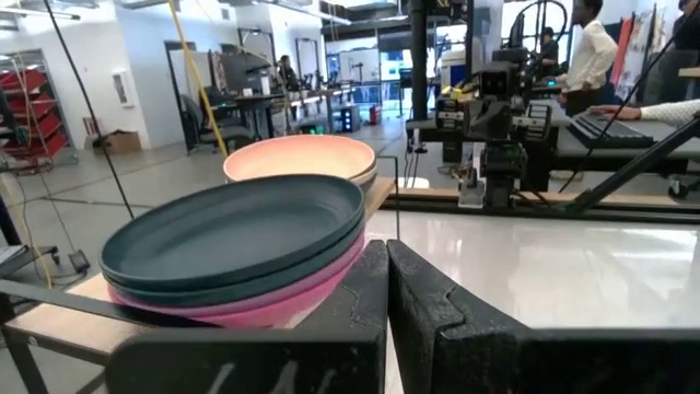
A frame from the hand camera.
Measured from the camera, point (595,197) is 68.7 centimeters away.
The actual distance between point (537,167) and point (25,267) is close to 317.4 centimeters.
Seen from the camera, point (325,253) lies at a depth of 22.3 centimeters.
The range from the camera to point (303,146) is 52.5 centimeters.
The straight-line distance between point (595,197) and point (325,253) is 67.8 centimeters.
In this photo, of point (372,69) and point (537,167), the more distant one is point (372,69).
